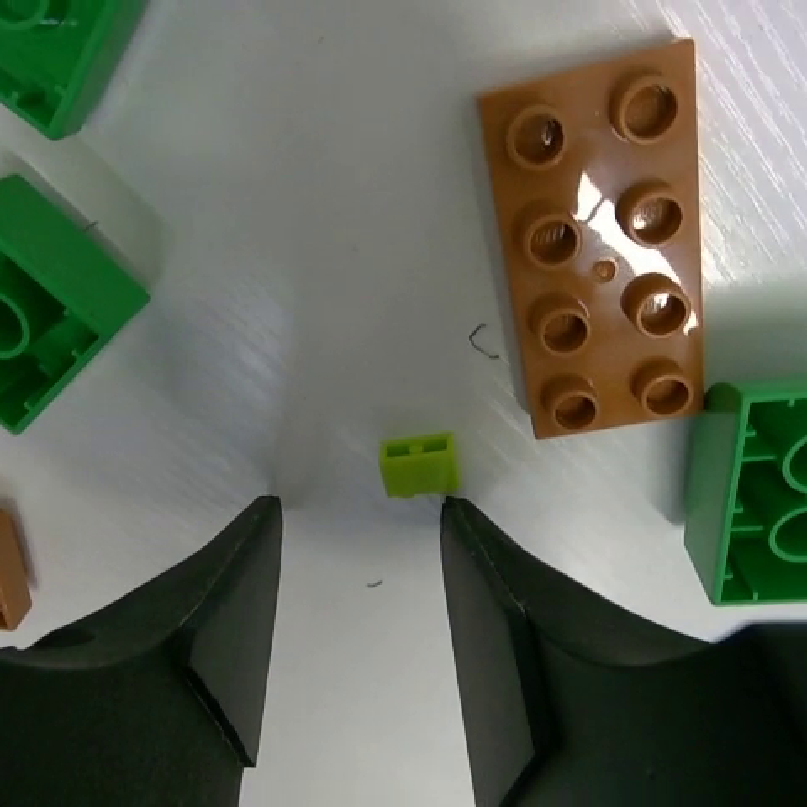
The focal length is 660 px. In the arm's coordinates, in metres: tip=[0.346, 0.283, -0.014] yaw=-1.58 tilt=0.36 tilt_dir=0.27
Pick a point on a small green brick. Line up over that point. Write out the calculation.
Small green brick: at (417, 466)
Going straight down, the gripper lands at: (360, 500)
Offset right in the image ≈ 0.013 m
Offset up in the image ≈ 0.014 m
Image right, in the arm's axes = (cos(yaw), sin(yaw)) = (cos(-1.58), sin(-1.58)) = (-0.009, -1.000)
Image up, in the arm's axes = (-sin(yaw), cos(yaw)) = (1.000, -0.009)
Move = offset right × image right + offset up × image up = 0.013 × (-0.009, -1.000) + 0.014 × (1.000, -0.009) = (0.014, -0.013) m
Target = tip + move = (0.346, 0.283) + (0.014, -0.013) = (0.360, 0.270) m
Length of the move = √(0.014² + (-0.013)²) = 0.019 m
Already lined up (within 0.02 m)? 0.019 < 0.02, so yes
